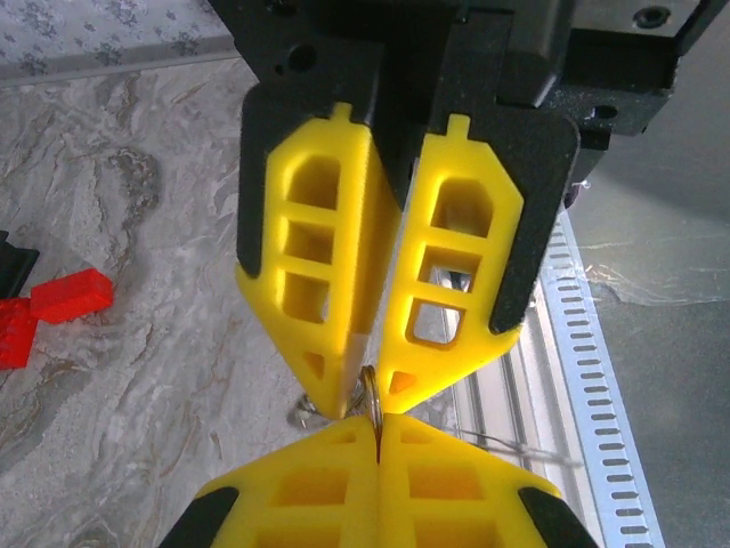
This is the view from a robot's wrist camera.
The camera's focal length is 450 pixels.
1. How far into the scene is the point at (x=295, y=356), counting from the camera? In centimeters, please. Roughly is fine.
It's roughly 9 centimetres from the lens.
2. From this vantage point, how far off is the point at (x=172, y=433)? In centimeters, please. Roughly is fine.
37 centimetres.
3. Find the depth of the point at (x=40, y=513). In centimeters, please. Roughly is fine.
Approximately 35 centimetres.
